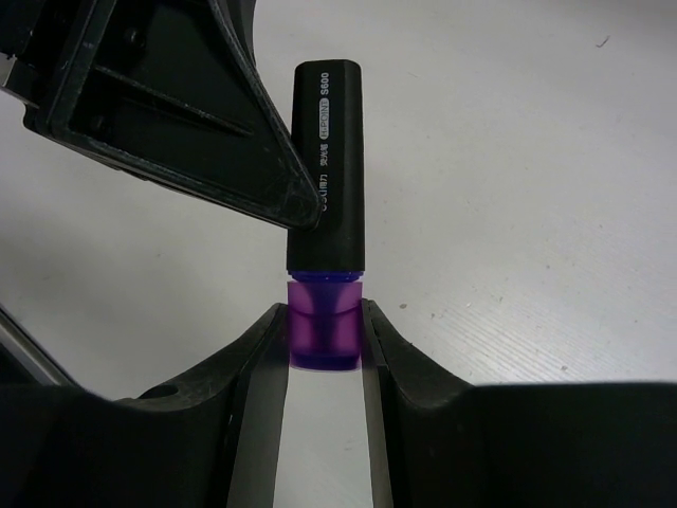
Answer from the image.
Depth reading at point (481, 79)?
approximately 429 mm
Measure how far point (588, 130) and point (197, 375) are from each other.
approximately 435 mm
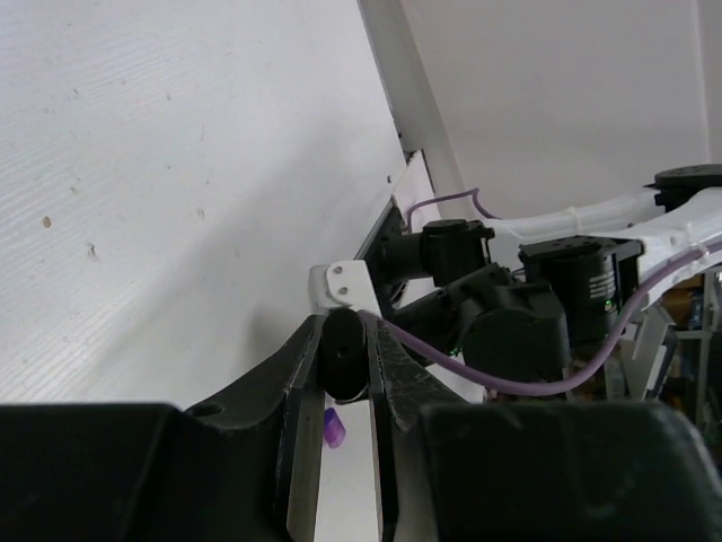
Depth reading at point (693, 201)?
approximately 416 mm
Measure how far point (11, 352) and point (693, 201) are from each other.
approximately 536 mm
